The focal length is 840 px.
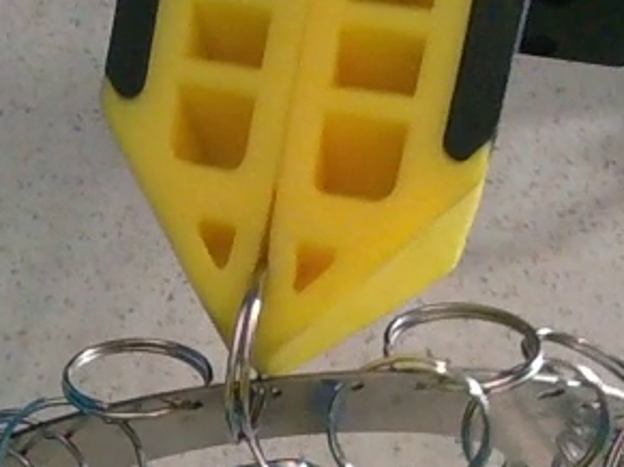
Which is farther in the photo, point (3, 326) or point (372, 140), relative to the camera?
point (3, 326)

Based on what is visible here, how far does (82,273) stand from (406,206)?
14.00 inches

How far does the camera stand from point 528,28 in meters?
0.156

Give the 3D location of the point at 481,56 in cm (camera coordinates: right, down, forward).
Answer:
(2.0, -2.1, 10.1)

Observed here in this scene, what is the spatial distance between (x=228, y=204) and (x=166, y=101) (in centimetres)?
1.5

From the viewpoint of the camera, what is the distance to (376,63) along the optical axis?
4.20 inches

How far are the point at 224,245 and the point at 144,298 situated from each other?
0.327 m

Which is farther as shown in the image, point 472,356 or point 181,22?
point 472,356

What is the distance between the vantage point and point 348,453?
38.2 cm

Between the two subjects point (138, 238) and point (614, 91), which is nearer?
point (138, 238)

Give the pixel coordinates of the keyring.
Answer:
(168, 405)

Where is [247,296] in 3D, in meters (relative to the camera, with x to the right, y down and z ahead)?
(-0.008, 0.008, 0.103)

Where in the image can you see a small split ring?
(239, 360)

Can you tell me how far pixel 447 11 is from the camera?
101 millimetres

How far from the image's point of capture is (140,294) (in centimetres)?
42.5

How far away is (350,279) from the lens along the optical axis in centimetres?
10.3

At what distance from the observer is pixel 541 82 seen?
0.486 m

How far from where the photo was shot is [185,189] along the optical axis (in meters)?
0.105

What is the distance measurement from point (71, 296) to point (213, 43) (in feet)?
1.112
